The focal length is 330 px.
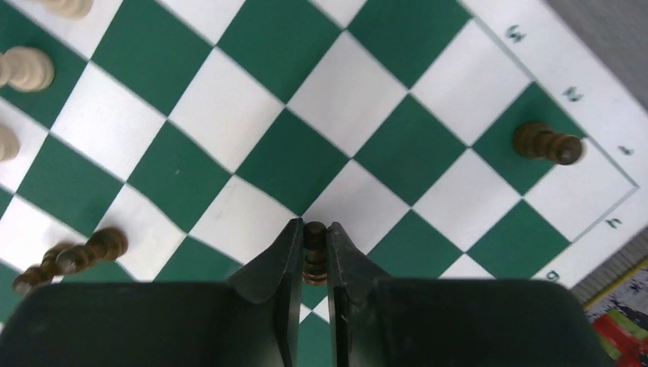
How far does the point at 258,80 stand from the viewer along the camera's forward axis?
0.452 feet

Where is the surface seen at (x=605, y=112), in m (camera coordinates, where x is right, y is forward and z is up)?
(0.124, 0.142, 0.033)

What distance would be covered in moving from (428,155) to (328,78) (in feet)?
0.183

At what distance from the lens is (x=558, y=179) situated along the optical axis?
152 mm

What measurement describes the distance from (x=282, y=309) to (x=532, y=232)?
0.144 m

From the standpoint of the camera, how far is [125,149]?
0.479 feet

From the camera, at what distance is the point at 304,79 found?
0.451 feet

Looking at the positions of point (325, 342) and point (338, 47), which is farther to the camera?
point (325, 342)

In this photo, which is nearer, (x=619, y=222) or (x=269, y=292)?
(x=269, y=292)

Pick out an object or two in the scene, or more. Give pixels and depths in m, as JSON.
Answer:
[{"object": "green-and-white checked mat", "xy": [604, 145], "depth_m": 0.147}]

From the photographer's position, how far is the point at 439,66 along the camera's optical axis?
0.136 m

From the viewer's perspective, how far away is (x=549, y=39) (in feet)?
0.438

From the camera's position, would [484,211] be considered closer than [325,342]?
Yes

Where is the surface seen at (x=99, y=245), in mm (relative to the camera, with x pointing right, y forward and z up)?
(-100, 148, -26)

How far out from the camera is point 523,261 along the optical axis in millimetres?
164

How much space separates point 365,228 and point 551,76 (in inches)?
4.06

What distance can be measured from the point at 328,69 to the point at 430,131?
0.051m

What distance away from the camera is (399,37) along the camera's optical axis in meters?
0.133
